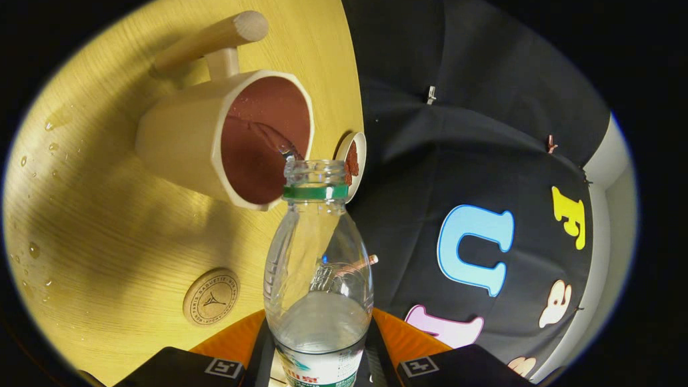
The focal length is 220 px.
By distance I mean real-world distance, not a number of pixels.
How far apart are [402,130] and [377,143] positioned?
0.136 metres

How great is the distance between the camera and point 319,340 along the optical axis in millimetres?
76

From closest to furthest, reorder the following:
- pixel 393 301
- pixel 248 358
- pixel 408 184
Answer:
pixel 248 358
pixel 393 301
pixel 408 184

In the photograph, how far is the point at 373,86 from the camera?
0.900 m

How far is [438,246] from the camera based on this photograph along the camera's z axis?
0.628 metres

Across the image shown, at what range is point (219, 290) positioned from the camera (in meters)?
0.201

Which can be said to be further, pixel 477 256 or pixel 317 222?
pixel 477 256

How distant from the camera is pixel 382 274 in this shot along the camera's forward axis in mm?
604

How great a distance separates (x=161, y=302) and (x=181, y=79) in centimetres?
22.1

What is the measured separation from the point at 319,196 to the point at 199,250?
17.1 cm

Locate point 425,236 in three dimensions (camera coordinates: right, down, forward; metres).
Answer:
(0.263, 0.150, 0.651)

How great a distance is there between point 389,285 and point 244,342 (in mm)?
589

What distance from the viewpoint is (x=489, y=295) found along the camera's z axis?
52.2cm

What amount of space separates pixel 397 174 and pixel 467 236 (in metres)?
0.355

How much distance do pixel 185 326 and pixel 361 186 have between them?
699 mm

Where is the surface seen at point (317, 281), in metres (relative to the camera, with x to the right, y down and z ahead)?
(-0.010, 0.041, 0.082)

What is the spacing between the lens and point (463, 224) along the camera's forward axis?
0.656 m

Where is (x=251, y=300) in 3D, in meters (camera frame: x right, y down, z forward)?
(-0.139, 0.182, 0.270)

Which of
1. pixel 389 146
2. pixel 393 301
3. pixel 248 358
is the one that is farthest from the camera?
pixel 389 146

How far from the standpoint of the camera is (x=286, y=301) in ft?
0.266

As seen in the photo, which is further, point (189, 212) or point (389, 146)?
point (389, 146)

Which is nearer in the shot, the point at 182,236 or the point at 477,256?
the point at 182,236

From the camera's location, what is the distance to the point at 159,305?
0.390 ft
